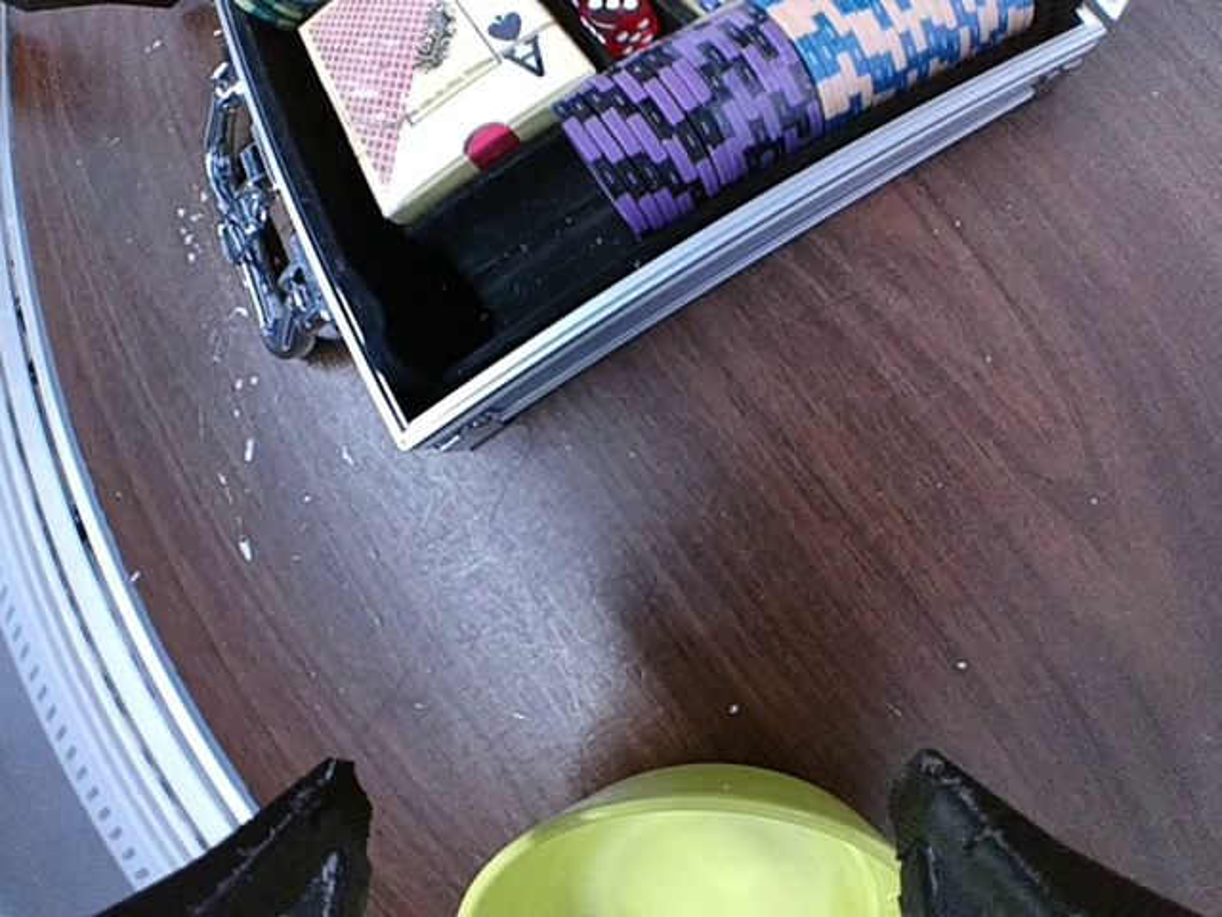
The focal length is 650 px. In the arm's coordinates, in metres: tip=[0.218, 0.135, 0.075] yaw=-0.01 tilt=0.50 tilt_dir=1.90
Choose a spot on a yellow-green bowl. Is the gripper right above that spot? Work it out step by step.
Yellow-green bowl: at (701, 839)
Going straight down, the gripper lands at: (678, 681)
Error right in the picture ≈ 0.006 m
Error up in the picture ≈ -0.045 m
Picture right, in the arm's axes = (cos(yaw), sin(yaw)) = (cos(-0.01), sin(-0.01)) = (1.000, -0.010)
Picture up, in the arm's axes = (-sin(yaw), cos(yaw)) = (0.010, 1.000)
Move = error right × picture right + error up × picture up = 0.006 × (1.000, -0.010) + (-0.045) × (0.010, 1.000) = (0.006, -0.045) m
Goal = tip + move = (0.218, 0.135) + (0.006, -0.045) = (0.224, 0.090) m
Distance to move = √(0.006² + (-0.045)²) = 0.045 m
Lined up (within 0.02 m)? 0.045 ≥ 0.02, so no
